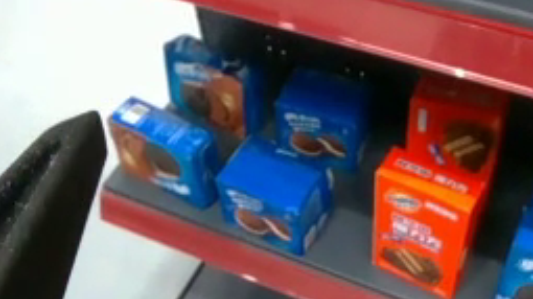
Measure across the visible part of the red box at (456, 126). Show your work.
Physical span ~ 10.2 cm
Opposite edges: (409, 115), (501, 138)
Apparent span = sqrt((501 - 409)**2 + (138 - 115)**2) = 95 px
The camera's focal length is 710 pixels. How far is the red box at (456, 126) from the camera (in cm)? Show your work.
Depth = focal length * physical span / apparent span = 710 * 10.2 / 95 = 76.2 cm
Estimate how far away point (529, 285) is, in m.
0.723
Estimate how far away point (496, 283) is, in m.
0.806
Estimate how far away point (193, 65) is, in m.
0.935
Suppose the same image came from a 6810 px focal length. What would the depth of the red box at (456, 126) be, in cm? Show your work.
Depth = focal length * physical span / apparent span = 6810 * 10.2 / 95 = 731.2 cm
